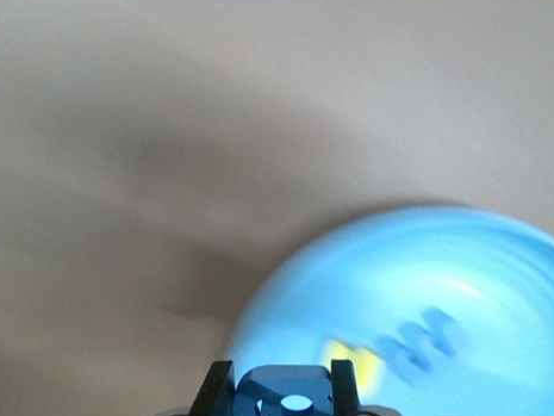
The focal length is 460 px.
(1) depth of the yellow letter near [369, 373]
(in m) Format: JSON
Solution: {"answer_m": 0.223}
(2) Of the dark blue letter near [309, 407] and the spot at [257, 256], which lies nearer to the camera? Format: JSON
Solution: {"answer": "dark blue letter near [309, 407]"}
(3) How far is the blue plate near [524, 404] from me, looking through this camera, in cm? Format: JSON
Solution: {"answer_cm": 21.9}
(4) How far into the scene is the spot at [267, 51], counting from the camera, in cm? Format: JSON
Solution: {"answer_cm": 21.0}
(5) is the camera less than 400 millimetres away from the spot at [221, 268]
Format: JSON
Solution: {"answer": true}
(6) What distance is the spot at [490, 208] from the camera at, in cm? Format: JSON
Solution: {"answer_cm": 21.2}
